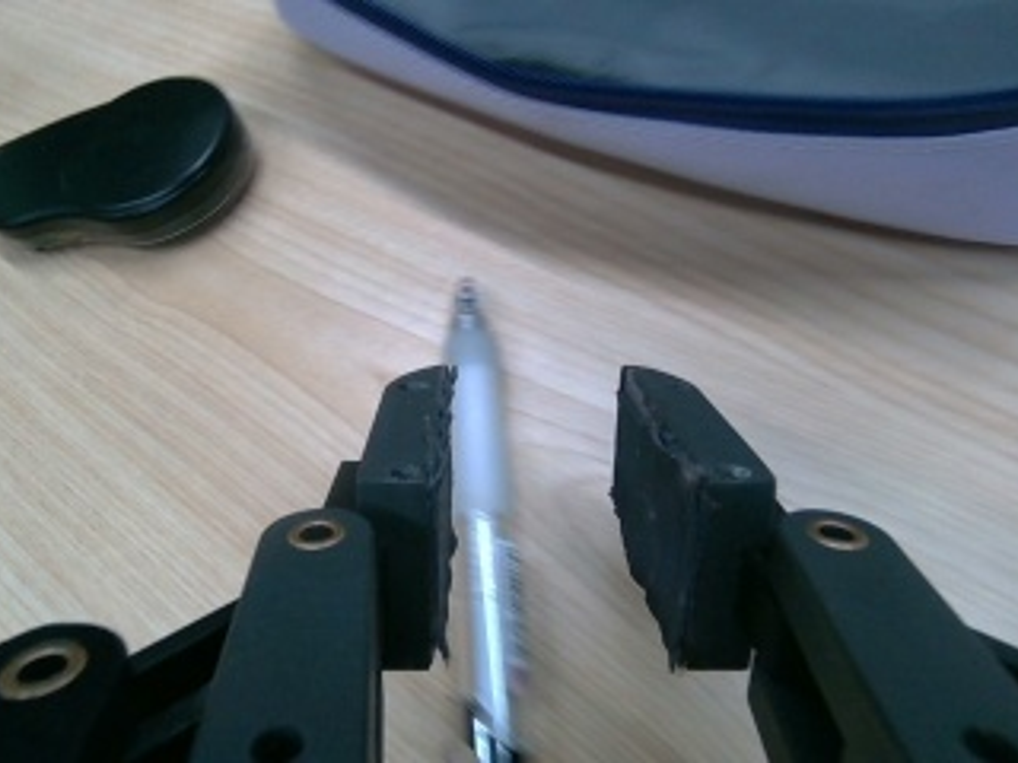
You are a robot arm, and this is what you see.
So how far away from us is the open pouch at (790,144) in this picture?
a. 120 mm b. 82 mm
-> a. 120 mm
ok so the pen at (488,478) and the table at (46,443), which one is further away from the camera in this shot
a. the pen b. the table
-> b. the table
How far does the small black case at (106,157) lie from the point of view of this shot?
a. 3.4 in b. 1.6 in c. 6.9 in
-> c. 6.9 in
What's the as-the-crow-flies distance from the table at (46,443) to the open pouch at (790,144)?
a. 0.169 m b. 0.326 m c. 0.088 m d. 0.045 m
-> a. 0.169 m
